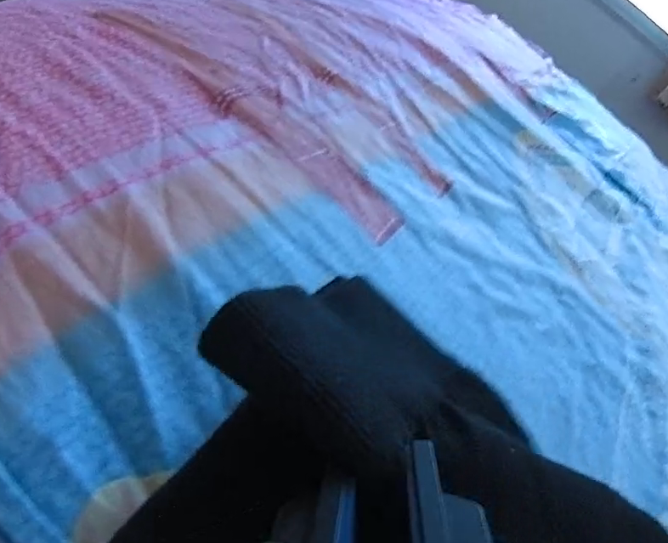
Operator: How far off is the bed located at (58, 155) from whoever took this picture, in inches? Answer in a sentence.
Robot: The bed located at (58, 155) is at a depth of 8.5 in.
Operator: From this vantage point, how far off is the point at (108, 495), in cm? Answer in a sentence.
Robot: The point at (108, 495) has a depth from the camera of 13.5 cm.
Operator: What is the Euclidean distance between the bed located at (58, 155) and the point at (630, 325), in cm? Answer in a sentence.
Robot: A string stretched from the bed located at (58, 155) to the point at (630, 325) would measure 46.3 cm.
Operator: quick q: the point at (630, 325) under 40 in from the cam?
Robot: yes
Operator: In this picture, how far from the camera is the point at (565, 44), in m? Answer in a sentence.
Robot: The range from the camera to the point at (565, 44) is 1.950 m.
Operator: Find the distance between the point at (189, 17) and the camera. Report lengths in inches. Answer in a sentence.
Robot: The range from the camera to the point at (189, 17) is 14.5 in.
